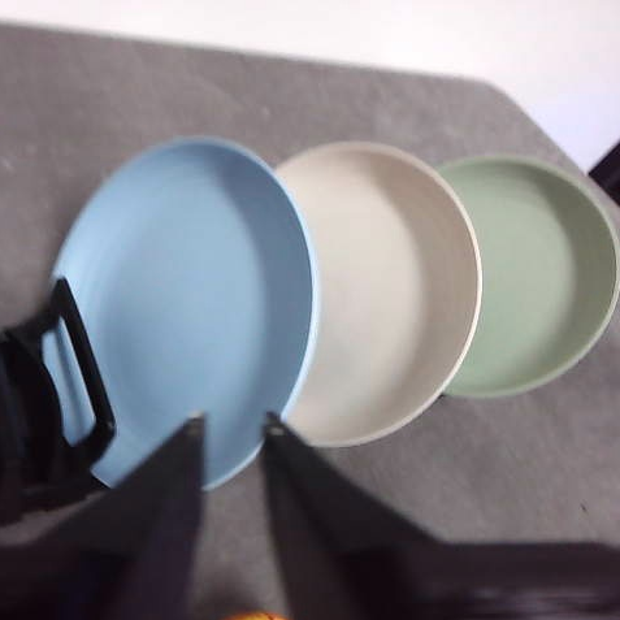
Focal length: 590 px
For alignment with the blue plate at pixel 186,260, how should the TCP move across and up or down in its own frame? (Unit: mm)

left 29 mm, then down 24 mm

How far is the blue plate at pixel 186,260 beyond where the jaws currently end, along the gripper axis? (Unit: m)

approx. 0.232 m

